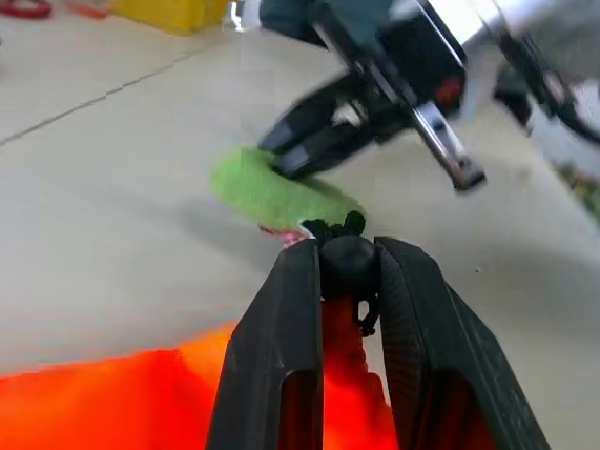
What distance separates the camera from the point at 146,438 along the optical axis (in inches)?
4.42

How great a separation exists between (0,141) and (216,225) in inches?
5.13

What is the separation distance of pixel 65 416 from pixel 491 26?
20.9 centimetres

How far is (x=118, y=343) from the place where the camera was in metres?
0.144

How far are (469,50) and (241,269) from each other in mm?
141

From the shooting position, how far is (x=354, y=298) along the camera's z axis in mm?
93

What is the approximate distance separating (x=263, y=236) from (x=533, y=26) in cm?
15.7

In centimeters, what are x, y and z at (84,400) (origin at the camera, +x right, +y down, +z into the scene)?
(-5.9, 4.8, 11.4)

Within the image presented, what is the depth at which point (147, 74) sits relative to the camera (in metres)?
0.358

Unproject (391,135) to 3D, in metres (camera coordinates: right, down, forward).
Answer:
(0.046, -0.045, 0.208)

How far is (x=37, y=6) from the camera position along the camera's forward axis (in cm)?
41.7

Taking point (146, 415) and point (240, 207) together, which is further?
point (240, 207)

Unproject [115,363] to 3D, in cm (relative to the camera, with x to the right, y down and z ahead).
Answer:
(-5.6, 4.2, 12.6)

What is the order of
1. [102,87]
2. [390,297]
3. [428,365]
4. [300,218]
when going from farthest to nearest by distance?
[102,87] > [300,218] > [390,297] > [428,365]

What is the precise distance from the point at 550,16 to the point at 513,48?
1.9 centimetres

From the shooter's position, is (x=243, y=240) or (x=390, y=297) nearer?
(x=390, y=297)

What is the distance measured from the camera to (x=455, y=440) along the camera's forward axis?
0.198 feet

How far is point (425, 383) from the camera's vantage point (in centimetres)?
6.1

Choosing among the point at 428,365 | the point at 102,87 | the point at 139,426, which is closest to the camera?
the point at 428,365

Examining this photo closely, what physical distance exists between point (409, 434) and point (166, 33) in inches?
19.84

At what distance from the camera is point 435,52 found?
0.186 m

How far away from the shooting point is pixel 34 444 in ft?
0.342

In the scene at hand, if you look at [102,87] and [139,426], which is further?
[102,87]
